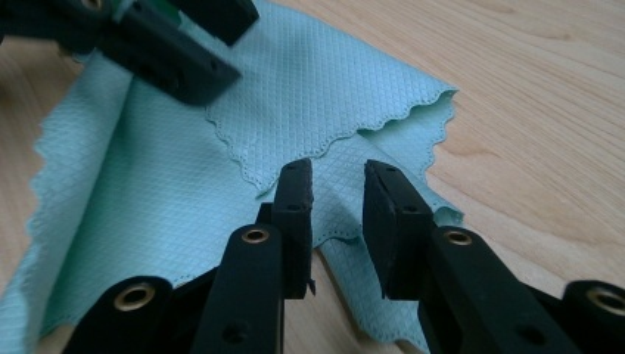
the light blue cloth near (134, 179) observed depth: 13.4 centimetres
